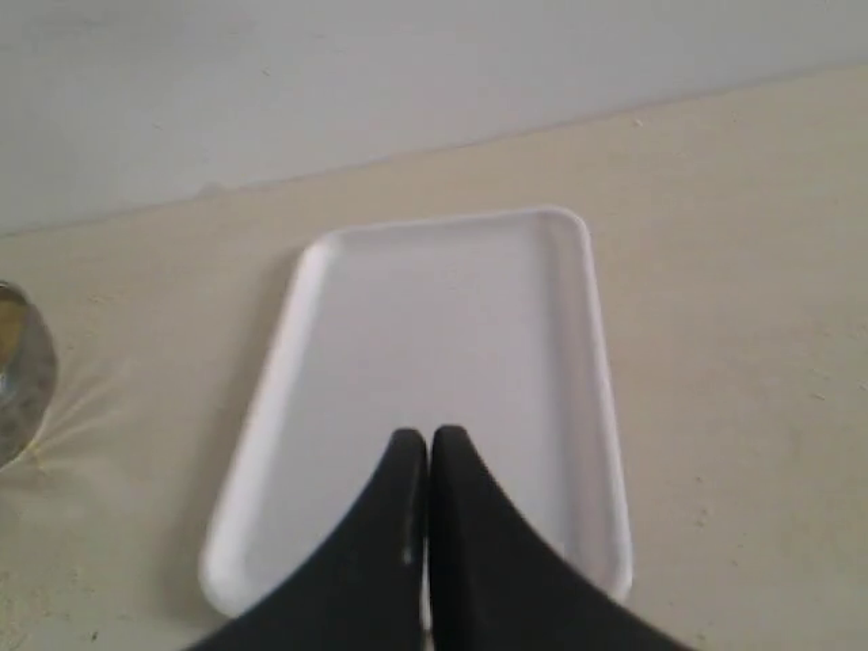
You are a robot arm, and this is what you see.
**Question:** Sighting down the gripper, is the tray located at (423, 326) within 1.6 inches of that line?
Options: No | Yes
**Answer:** No

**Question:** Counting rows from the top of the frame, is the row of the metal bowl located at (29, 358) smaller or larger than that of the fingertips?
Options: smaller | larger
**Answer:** smaller

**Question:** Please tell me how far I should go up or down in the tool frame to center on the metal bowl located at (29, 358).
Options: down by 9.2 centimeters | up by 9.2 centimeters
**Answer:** down by 9.2 centimeters

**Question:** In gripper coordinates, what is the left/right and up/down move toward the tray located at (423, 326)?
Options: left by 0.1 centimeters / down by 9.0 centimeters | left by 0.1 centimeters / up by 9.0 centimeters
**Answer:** left by 0.1 centimeters / down by 9.0 centimeters

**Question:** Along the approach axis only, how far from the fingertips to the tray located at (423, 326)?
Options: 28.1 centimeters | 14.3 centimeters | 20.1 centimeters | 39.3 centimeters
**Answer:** 28.1 centimeters

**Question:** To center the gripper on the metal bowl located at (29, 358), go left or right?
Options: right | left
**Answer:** left

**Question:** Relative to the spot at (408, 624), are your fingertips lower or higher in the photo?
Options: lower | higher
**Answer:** higher

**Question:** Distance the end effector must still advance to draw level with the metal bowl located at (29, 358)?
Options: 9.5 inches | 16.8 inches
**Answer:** 9.5 inches

